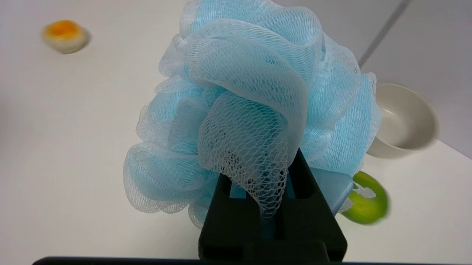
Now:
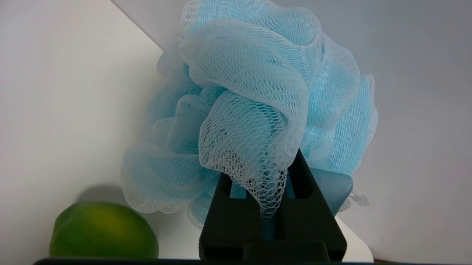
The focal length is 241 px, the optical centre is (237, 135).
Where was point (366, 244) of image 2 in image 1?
out of view
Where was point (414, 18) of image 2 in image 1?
out of view
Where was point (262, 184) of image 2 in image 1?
moved
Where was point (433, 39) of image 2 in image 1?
out of view
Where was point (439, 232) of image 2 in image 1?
out of view
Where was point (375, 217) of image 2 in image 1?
out of view
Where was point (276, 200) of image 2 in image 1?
on the gripper
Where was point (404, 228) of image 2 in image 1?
out of view
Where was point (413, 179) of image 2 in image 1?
out of view
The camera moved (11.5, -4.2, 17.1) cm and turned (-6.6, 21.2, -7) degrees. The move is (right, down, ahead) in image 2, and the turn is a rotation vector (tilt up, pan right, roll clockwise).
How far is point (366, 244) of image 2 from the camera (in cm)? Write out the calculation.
In image 1: out of view, so can't triangulate
Depth ≈ 37.9 cm
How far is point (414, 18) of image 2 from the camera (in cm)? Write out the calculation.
In image 1: out of view, so can't triangulate
Depth ≈ 15.7 cm
